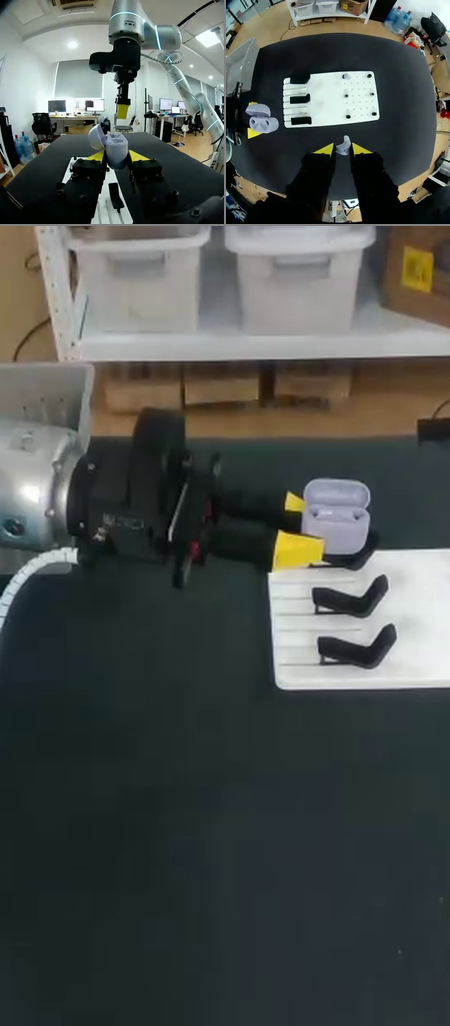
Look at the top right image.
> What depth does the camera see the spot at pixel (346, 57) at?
Approx. 0.295 m
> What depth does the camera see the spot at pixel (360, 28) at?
Approx. 1.067 m
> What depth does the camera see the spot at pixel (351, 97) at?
Approx. 0.287 m
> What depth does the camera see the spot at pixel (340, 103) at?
Approx. 0.285 m
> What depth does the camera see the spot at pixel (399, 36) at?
Approx. 1.078 m
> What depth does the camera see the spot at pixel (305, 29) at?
Approx. 1.050 m
